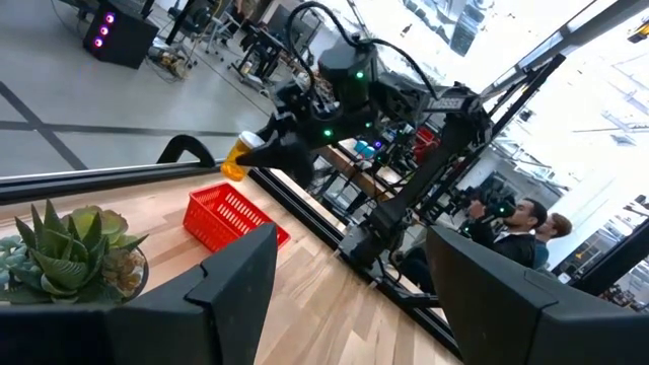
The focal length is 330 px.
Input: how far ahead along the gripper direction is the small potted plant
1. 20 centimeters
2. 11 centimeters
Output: 2.
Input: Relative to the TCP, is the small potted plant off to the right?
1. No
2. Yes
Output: 1.
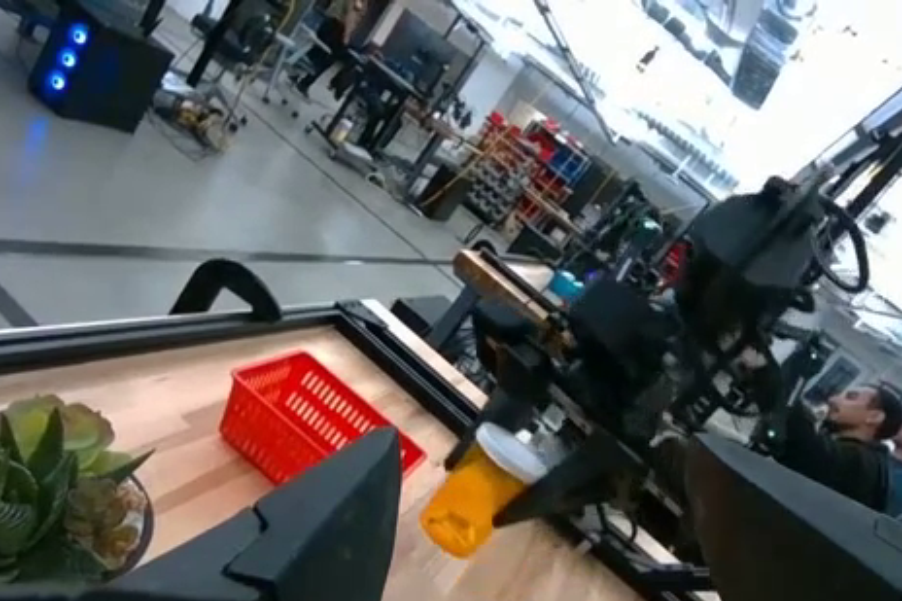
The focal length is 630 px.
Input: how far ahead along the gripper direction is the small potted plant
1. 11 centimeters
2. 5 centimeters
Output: 1.
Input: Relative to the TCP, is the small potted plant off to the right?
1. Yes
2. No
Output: 2.
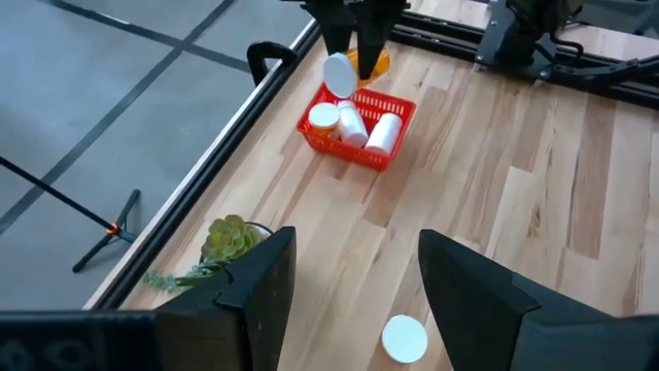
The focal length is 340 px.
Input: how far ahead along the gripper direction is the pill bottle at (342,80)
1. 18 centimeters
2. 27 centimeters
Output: 2.
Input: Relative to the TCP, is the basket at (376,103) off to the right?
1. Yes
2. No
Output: 1.
